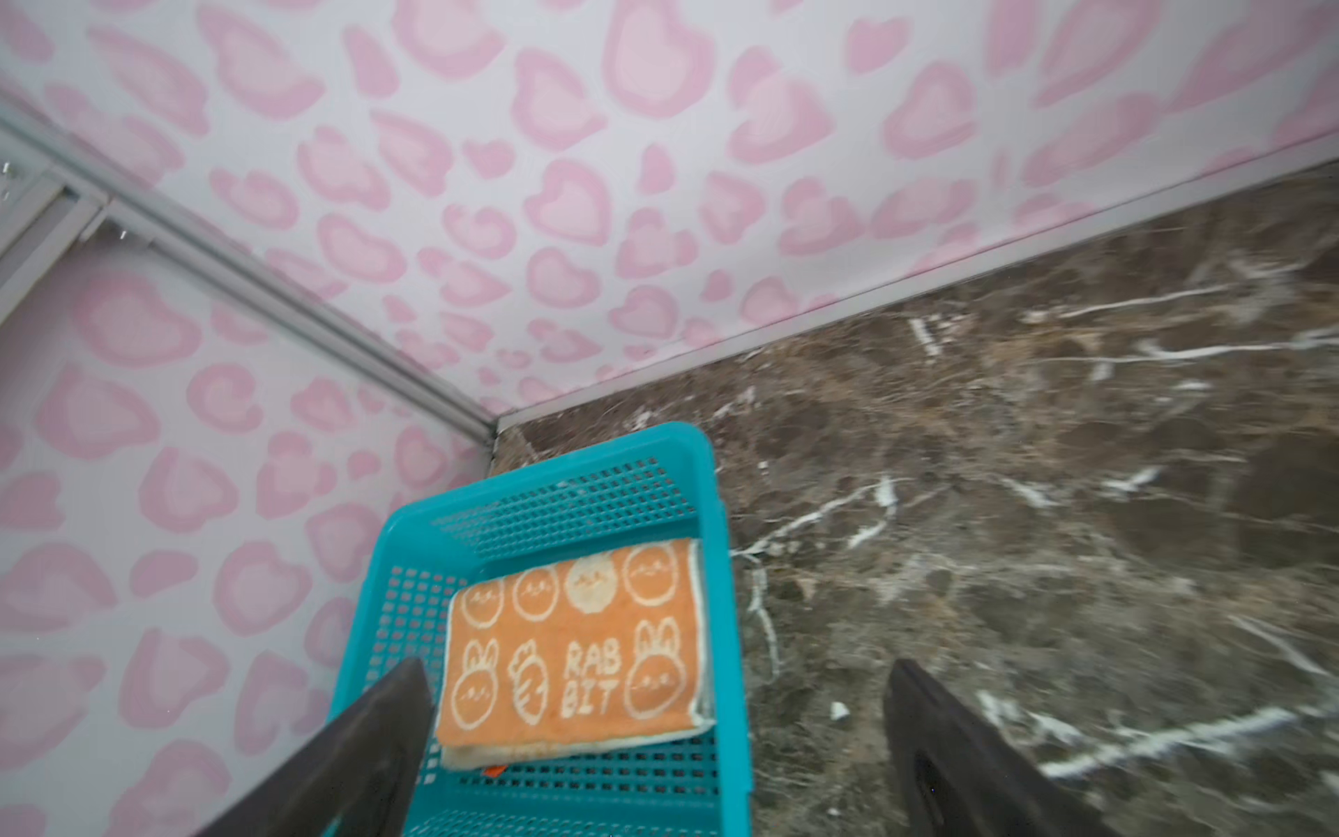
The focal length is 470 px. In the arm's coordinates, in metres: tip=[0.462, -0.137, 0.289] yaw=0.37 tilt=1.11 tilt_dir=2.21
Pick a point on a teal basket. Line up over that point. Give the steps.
Teal basket: pixel (565, 464)
Where the gripper would land: (849, 724)
Offset right in the picture ≈ -0.162 m
Offset up in the picture ≈ 0.166 m
Picture right, in the arm's axes = (cos(yaw), sin(yaw)) = (cos(0.37), sin(0.37)) = (0.932, 0.362)
Picture up, in the arm's axes = (-sin(yaw), cos(yaw)) = (-0.362, 0.932)
Move = offset right × picture right + offset up × picture up = -0.162 × (0.932, 0.362) + 0.166 × (-0.362, 0.932) = (-0.211, 0.096) m
Target = tip + move = (0.462, -0.137) + (-0.211, 0.096) = (0.251, -0.041) m
Distance to move = √((-0.211)² + 0.096²) = 0.232 m
Lined up before moving (within 0.02 m)? 0.232 ≥ 0.02, so no
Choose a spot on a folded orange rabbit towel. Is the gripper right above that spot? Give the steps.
Folded orange rabbit towel: pixel (572, 653)
Where the gripper would land: (849, 724)
Offset right in the picture ≈ -0.196 m
Offset up in the picture ≈ 0.049 m
Picture right, in the arm's axes = (cos(yaw), sin(yaw)) = (cos(0.37), sin(0.37)) = (0.932, 0.362)
Picture up, in the arm's axes = (-sin(yaw), cos(yaw)) = (-0.362, 0.932)
Move = offset right × picture right + offset up × picture up = -0.196 × (0.932, 0.362) + 0.049 × (-0.362, 0.932) = (-0.200, -0.025) m
Target = tip + move = (0.462, -0.137) + (-0.200, -0.025) = (0.262, -0.162) m
Distance to move = √((-0.200)² + (-0.025)²) = 0.202 m
Lined up (within 0.02 m)? 0.202 ≥ 0.02, so no
